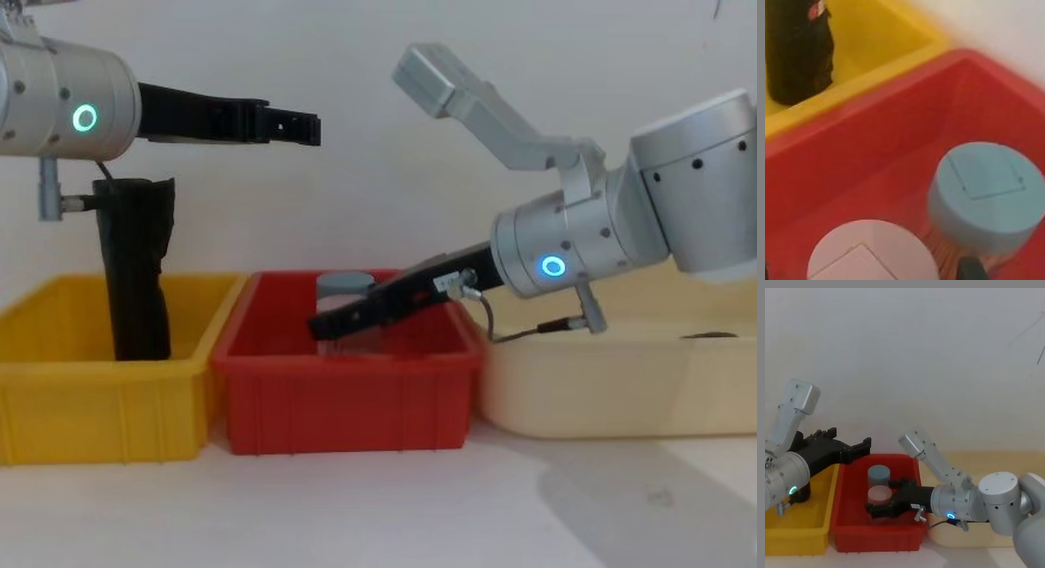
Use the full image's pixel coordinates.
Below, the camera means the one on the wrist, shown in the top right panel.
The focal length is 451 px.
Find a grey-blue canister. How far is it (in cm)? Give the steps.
Pixel: (987, 191)
Edges: (934, 177), (1013, 256)
Span in pixels = √((1013 − 934)² + (256 − 177)²) = 112 px
Actual span ≈ 5.0 cm
Distance = focal length × actual span ÷ span in pixels = 451 × 5.0 ÷ 112 = 20.1 cm
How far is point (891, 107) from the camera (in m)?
0.26
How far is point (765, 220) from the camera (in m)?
0.25
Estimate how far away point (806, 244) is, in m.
0.27
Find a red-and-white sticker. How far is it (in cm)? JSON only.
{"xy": [815, 11], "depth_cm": 28.6}
